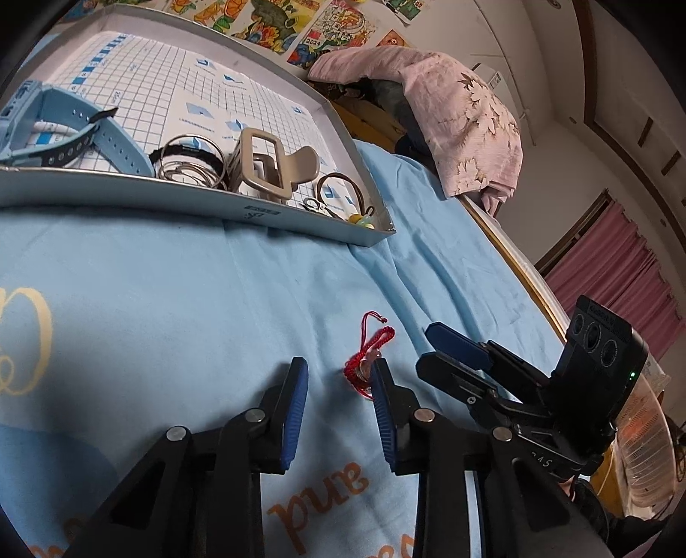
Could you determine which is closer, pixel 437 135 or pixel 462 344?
pixel 462 344

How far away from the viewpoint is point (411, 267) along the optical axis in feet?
0.875

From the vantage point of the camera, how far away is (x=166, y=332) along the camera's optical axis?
0.290 ft

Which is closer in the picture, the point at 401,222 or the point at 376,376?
the point at 376,376

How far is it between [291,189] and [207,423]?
0.135 meters

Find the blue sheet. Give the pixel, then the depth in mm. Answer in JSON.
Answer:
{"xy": [172, 301], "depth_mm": 96}

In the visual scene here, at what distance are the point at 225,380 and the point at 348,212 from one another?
216 millimetres

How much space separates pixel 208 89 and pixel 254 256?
175mm

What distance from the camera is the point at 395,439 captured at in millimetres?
69

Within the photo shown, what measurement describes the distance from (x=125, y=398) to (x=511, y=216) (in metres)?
3.019

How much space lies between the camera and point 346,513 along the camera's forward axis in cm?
8.1

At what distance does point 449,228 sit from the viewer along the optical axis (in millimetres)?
374

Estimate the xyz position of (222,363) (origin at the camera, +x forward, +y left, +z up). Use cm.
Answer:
(9.8, 4.7, -2.6)

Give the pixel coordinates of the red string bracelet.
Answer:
[369,352]

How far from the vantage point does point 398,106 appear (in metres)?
0.541

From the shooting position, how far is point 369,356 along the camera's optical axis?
149 millimetres

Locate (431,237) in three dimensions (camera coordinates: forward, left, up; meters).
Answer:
(0.324, -0.121, 0.080)

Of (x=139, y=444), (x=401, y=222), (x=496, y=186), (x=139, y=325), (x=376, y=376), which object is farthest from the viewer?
(x=496, y=186)

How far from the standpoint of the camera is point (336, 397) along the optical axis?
0.121m
